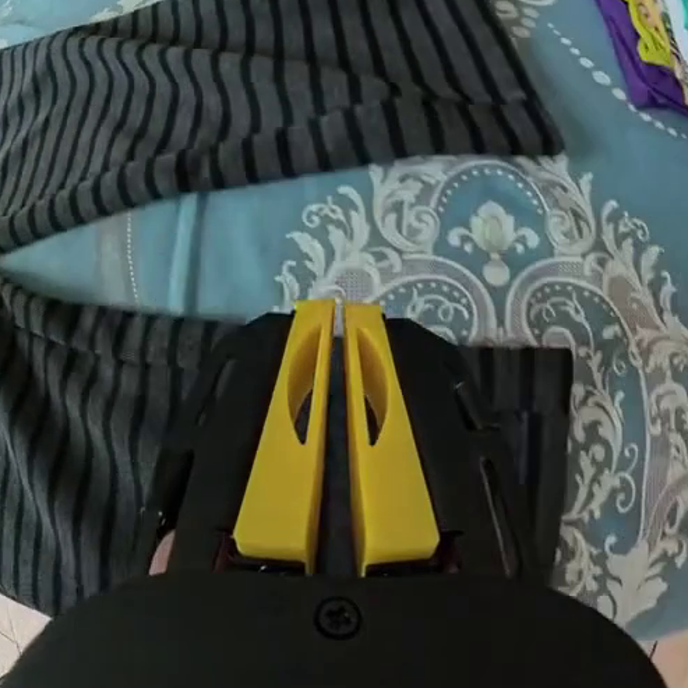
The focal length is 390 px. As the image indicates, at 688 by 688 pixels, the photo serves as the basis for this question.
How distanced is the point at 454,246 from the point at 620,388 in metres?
0.168

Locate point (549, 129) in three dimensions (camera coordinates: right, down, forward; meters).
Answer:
(0.161, -0.165, 0.252)

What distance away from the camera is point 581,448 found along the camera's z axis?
249 mm

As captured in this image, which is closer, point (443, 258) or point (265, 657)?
point (265, 657)

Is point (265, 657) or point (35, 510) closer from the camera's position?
point (265, 657)

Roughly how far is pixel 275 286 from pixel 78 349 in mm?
176

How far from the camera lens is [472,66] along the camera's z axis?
0.918 feet

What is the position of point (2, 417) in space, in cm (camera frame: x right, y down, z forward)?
(-30.6, 7.2, 26.9)

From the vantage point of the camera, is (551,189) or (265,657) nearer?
(265,657)

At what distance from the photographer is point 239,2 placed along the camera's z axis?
307 millimetres

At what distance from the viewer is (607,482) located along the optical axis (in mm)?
243

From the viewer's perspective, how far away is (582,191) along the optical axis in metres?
0.272

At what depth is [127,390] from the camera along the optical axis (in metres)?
0.274

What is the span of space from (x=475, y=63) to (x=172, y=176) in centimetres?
28.1

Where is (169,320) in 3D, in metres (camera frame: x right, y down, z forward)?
(-0.131, -0.017, 0.277)

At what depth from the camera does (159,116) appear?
31.0 centimetres

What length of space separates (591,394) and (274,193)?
289mm

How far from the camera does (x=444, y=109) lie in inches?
10.07

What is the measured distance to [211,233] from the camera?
0.297 m

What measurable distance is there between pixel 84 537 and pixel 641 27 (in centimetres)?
70.4

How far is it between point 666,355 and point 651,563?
168 millimetres
